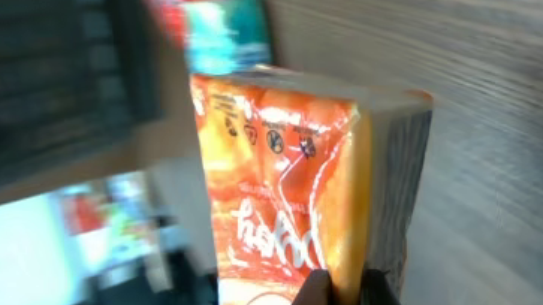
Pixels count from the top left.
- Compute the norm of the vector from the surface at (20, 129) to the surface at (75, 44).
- It comes to 104 millimeters.
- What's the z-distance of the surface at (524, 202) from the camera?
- Maybe 134 millimeters.
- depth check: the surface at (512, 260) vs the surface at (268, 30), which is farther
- The surface at (268, 30) is deeper.
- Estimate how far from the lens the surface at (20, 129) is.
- Somewhere near 540 millimeters.
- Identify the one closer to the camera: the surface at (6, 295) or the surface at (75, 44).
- It looks like the surface at (75, 44) is nearer.
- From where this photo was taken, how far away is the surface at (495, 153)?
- The camera is 139 millimeters from the surface at (495, 153).
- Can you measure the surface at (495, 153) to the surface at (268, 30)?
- 159 millimeters or so.
